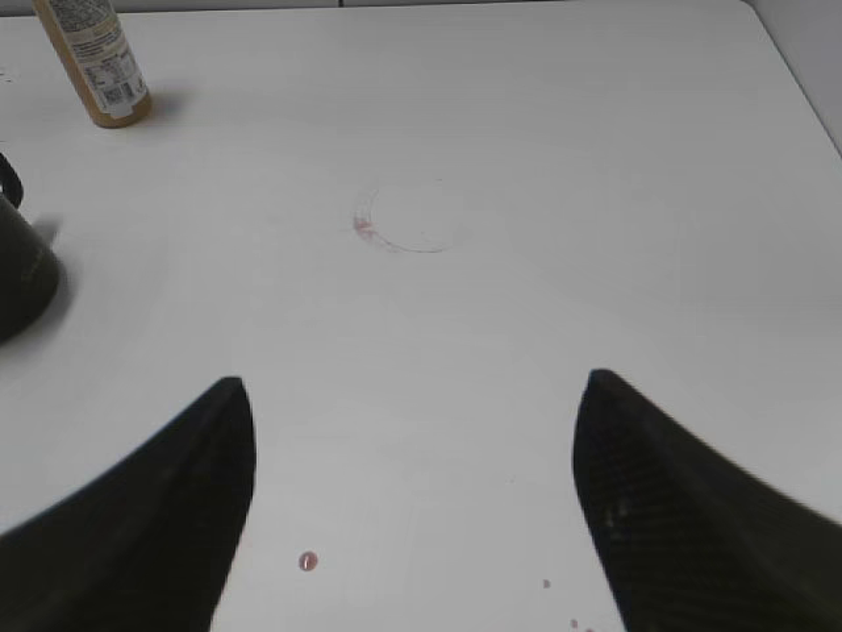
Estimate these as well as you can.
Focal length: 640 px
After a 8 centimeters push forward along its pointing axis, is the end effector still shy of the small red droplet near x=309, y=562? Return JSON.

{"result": true}

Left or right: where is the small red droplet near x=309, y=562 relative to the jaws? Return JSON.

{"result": "left"}

